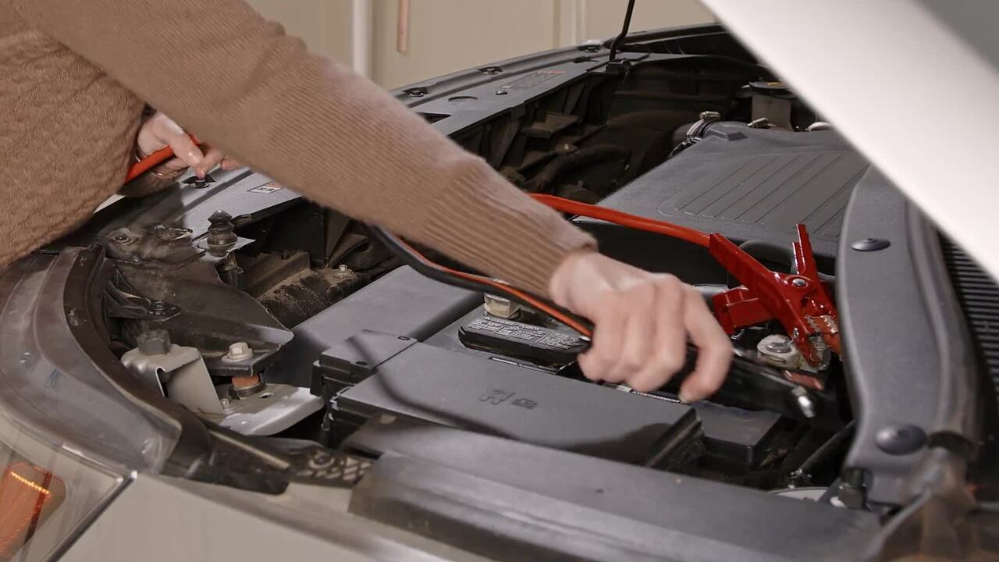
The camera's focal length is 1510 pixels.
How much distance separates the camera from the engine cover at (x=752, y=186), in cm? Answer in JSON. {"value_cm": 186.7}
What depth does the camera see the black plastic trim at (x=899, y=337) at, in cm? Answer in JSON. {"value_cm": 121.1}
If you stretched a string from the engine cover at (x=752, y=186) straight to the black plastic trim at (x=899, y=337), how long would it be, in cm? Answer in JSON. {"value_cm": 67.7}
